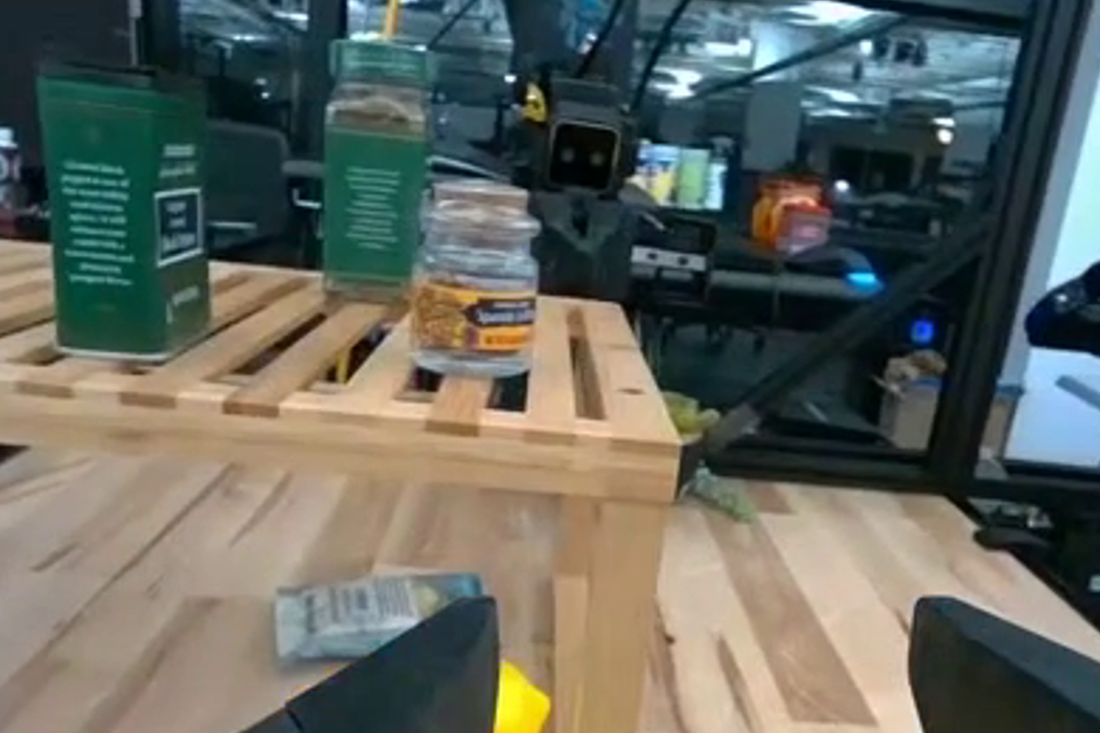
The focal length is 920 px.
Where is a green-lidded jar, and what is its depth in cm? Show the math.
Pixel: (379, 114)
Edges: (324, 171), (426, 174)
Span in pixels = sqrt((426 - 324)**2 + (174 - 171)**2) = 102 px
True span ~ 4.2 cm
Distance from the camera = focal length * true span / span in pixels = 920 * 4.2 / 102 = 37.9 cm
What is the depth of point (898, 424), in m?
0.816
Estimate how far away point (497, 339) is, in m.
0.294
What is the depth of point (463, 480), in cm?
25.3
